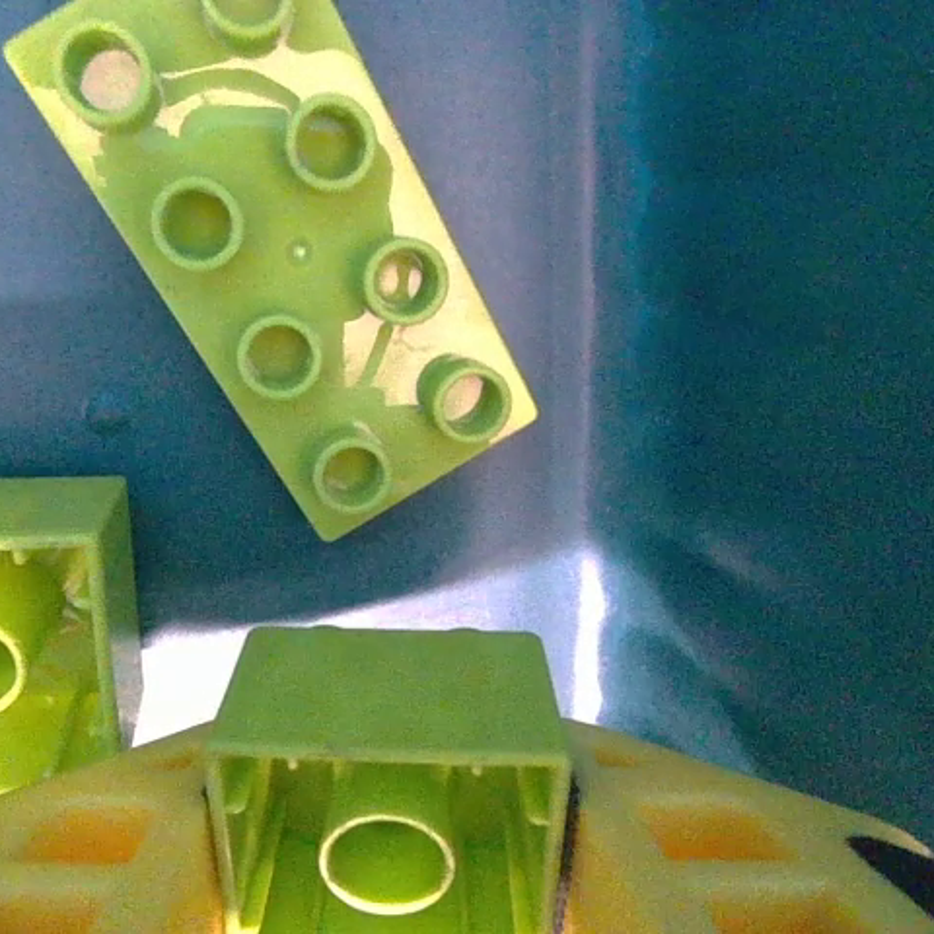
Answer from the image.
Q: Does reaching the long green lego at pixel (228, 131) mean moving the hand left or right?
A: Left for the long green lego at pixel (228, 131).
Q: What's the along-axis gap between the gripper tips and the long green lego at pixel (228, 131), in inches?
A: I'd say 0.7 inches.
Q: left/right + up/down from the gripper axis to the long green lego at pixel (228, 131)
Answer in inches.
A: It's 0.7 inches left and 2.7 inches up.
